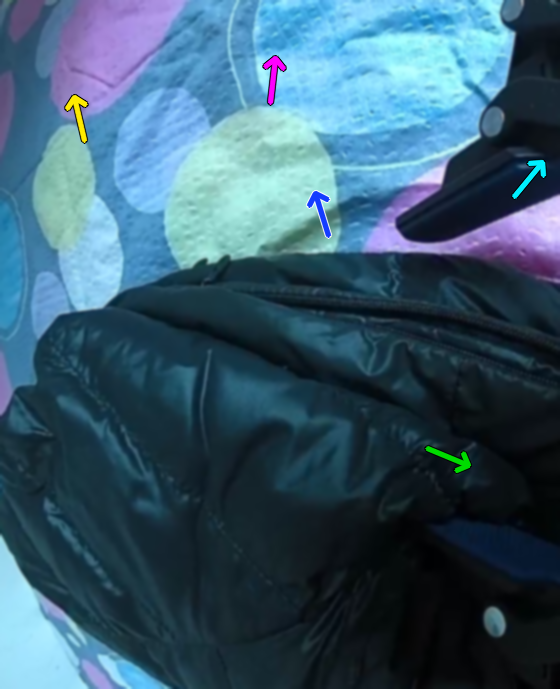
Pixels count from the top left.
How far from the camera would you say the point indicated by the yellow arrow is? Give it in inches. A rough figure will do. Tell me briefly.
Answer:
The point indicated by the yellow arrow sits about 10 inches away.
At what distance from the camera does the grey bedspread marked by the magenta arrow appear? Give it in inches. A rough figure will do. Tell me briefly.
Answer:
Maybe 7 inches.
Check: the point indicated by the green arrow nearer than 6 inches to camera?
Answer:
Yep
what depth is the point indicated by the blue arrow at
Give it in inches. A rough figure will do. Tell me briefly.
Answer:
It's roughly 7 inches from the lens.
